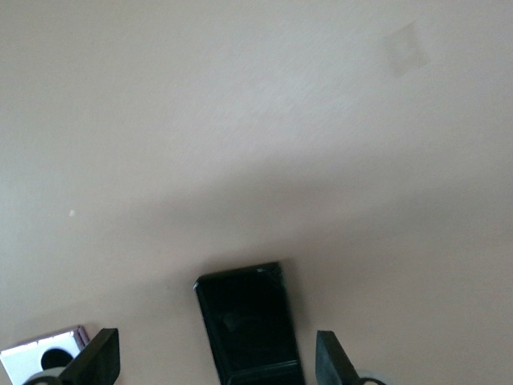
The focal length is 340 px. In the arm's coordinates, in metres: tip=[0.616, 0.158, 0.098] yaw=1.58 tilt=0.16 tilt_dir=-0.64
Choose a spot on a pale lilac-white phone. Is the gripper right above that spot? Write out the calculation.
Pale lilac-white phone: at (42, 362)
Going straight down, the gripper lands at: (240, 259)
Error right in the image ≈ -0.172 m
Error up in the image ≈ -0.091 m
Image right, in the arm's axes = (cos(yaw), sin(yaw)) = (cos(1.58), sin(1.58)) = (-0.009, 1.000)
Image up, in the arm's axes = (-sin(yaw), cos(yaw)) = (-1.000, -0.009)
Move = error right * image right + error up * image up = -0.172 * (-0.009, 1.000) + (-0.091) * (-1.000, -0.009) = (0.093, -0.171) m
New position = tip + move = (0.616, 0.158) + (0.093, -0.171) = (0.709, -0.013) m
Length of the move = sqrt(0.093^2 + (-0.171)^2) = 0.195 m
Lined up (within 0.02 m)? 0.195 >= 0.02, so no
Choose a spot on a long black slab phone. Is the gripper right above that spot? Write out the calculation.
Long black slab phone: at (249, 332)
Going straight down, the gripper lands at: (240, 259)
Error right in the image ≈ 0.007 m
Error up in the image ≈ -0.058 m
Image right, in the arm's axes = (cos(yaw), sin(yaw)) = (cos(1.58), sin(1.58)) = (-0.009, 1.000)
Image up, in the arm's axes = (-sin(yaw), cos(yaw)) = (-1.000, -0.009)
Move = error right * image right + error up * image up = 0.007 * (-0.009, 1.000) + (-0.058) * (-1.000, -0.009) = (0.058, 0.008) m
New position = tip + move = (0.616, 0.158) + (0.058, 0.008) = (0.674, 0.166) m
Length of the move = sqrt(0.058^2 + 0.008^2) = 0.059 m
Lined up (within 0.02 m)? 0.059 >= 0.02, so no
